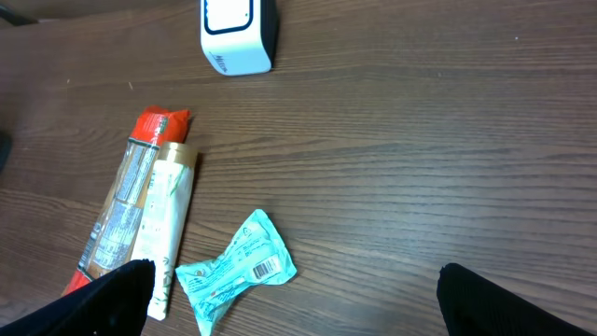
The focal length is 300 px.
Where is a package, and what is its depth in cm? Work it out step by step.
Pixel: (254, 262)
Opposite edges: (190, 301), (281, 239)
Size in pixels = √((281 − 190)² + (301 − 239)²) = 110 px
Physical size ≈ 11.5 cm
Depth = focal length × physical size / size in pixels = 300 × 11.5 / 110 = 31.4 cm
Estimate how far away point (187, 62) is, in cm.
48.9
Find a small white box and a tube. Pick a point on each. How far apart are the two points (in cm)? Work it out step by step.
Small white box: pixel (239, 21), depth ≈ 38.0 cm
Tube: pixel (171, 182), depth ≈ 37.4 cm
Gap across the image ≈ 21.8 cm
Depth gap = 38.0 − 37.4 = 0.6 cm
Total distance = √(gap across the image² + depth gap²) = √(21.8² + 0.6²) = 21.8 cm
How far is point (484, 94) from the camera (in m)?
0.32
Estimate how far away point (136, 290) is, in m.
0.09
